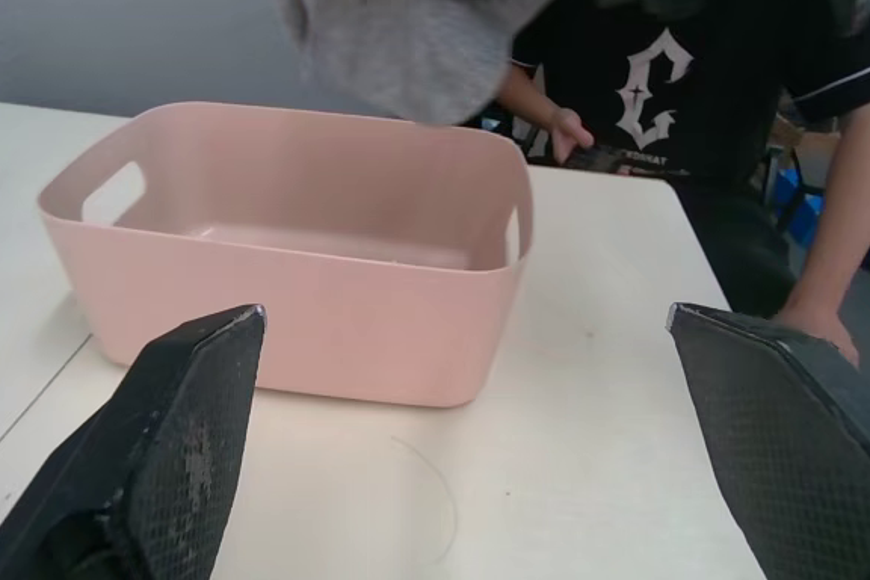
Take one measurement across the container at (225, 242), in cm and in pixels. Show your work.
Actual span ≈ 20.2 cm
Edge pixels: (46, 222), (520, 275)
Span in the image = √((520 − 46)² + (275 − 222)²) = 477 px
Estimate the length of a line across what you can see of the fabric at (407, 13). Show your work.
Actual span ≈ 9.4 cm
Edge pixels: (281, 13), (536, 13)
Span in the image = 536 − 281 = 255 px
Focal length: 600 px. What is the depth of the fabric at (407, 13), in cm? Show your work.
Distance = focal length × actual span ÷ span in the image = 600 × 9.4 ÷ 255 = 22.1 cm
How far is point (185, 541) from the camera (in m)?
0.065
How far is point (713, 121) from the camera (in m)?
0.819
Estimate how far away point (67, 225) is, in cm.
25.2
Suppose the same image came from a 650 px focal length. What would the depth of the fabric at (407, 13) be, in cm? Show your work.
Distance = focal length × actual span ÷ span in the image = 650 × 9.4 ÷ 255 = 24.0 cm
